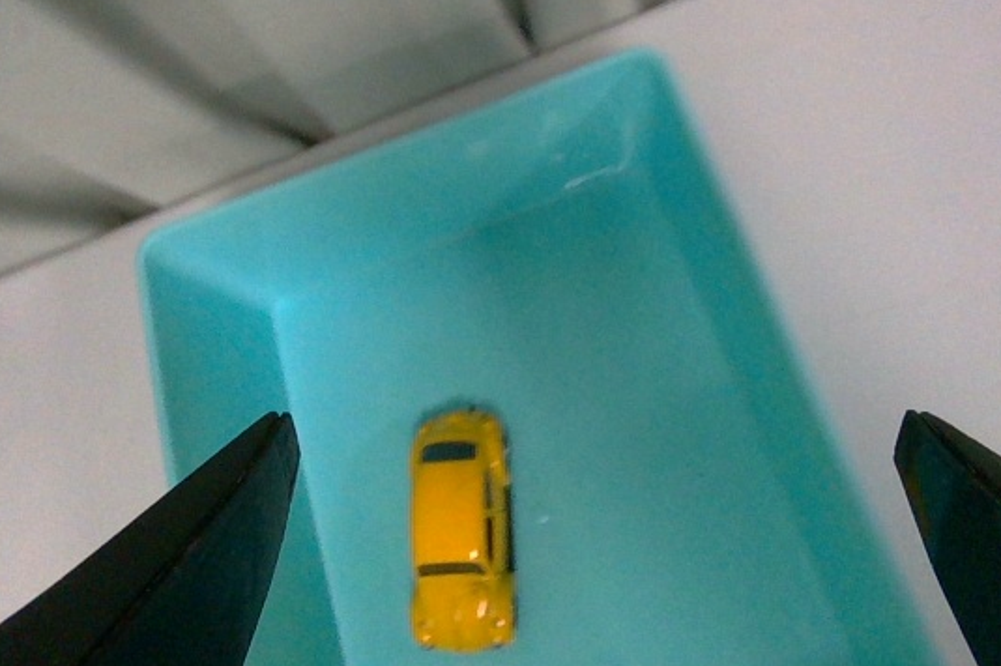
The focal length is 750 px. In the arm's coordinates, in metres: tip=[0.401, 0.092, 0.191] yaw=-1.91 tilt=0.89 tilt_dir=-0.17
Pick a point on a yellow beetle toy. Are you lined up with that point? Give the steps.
Yellow beetle toy: pixel (464, 556)
Spot straight below the gripper: (638, 501)
Gap right in the picture ≈ -0.073 m
Gap up in the picture ≈ -0.025 m
Picture right, in the arm's axes = (cos(yaw), sin(yaw)) = (cos(-1.91), sin(-1.91)) = (-0.333, -0.943)
Picture up, in the arm's axes = (-sin(yaw), cos(yaw)) = (0.943, -0.333)
Move = gap right * picture right + gap up * picture up = -0.073 * (-0.333, -0.943) + (-0.025) * (0.943, -0.333) = (0.001, 0.077) m
Goal = tip + move = (0.401, 0.092) + (0.001, 0.077) = (0.402, 0.169) m
Distance to move = sqrt(0.001^2 + 0.077^2) = 0.077 m
Lined up (within 0.02 m)? 0.077 >= 0.02, so no
